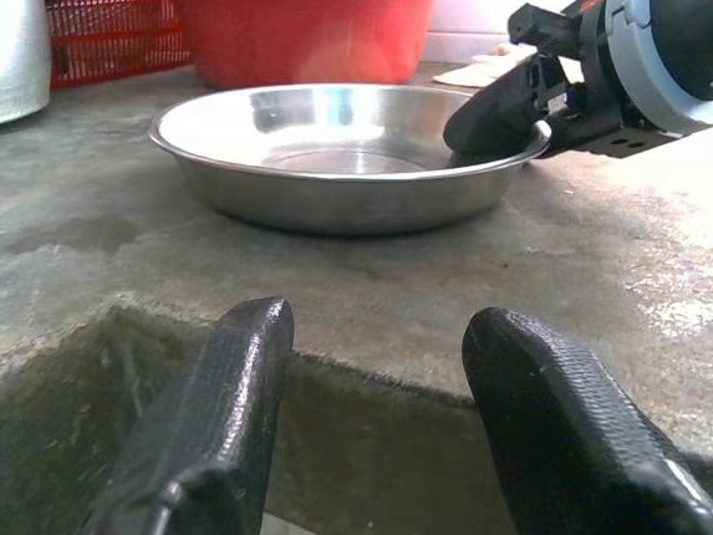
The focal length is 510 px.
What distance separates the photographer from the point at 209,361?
0.07 metres

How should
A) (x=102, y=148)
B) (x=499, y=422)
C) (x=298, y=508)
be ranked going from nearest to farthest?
(x=499, y=422), (x=298, y=508), (x=102, y=148)

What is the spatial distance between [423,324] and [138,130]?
27.3cm

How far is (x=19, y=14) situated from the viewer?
1.023 ft

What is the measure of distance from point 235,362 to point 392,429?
0.221ft

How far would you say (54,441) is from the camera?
133 mm

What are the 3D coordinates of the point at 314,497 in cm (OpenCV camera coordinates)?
(-1.3, 7.0, 15.3)

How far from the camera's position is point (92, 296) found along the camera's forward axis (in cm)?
15.0

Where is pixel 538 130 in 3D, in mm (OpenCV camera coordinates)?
(74, -56, 208)

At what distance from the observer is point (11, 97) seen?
321mm

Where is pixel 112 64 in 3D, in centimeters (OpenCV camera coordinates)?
(-25.0, -20.9, 51.3)

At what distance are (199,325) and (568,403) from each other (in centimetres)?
10.2

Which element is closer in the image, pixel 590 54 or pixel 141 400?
pixel 141 400

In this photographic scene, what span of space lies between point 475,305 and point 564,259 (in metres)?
0.05

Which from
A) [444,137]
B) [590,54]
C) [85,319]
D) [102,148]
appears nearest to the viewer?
[85,319]

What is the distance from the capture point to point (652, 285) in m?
0.16

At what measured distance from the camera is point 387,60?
1.427 ft

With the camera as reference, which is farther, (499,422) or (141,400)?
(141,400)

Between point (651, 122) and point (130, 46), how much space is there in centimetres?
51.9

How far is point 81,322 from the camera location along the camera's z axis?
13.8 cm

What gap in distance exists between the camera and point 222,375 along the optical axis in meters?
0.07

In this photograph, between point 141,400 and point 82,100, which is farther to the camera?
point 82,100

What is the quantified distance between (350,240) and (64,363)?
9.9 centimetres
